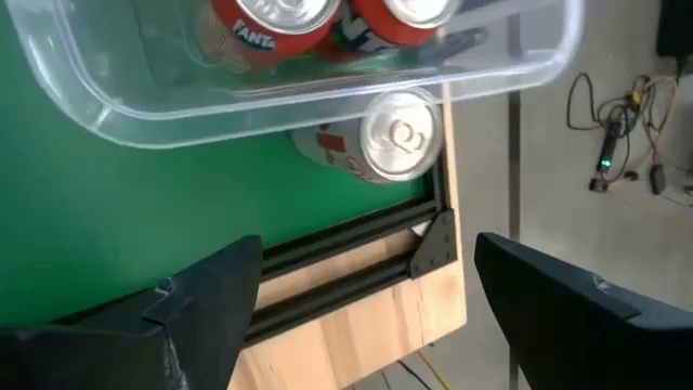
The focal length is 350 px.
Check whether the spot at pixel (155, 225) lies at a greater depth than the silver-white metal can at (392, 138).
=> yes
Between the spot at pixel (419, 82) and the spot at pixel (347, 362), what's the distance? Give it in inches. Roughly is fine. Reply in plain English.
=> As the crow flies, the spot at pixel (419, 82) to the spot at pixel (347, 362) is 12 in.
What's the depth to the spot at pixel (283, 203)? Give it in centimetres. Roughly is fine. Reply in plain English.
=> Relative to the camera, the spot at pixel (283, 203) sits at a depth of 30 cm.
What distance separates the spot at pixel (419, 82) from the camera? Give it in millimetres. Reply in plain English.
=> The distance from the camera to the spot at pixel (419, 82) is 165 mm.
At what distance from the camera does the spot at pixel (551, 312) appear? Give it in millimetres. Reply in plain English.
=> From where the picture was taken, the spot at pixel (551, 312) is about 74 mm away.
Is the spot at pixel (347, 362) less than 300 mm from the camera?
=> no
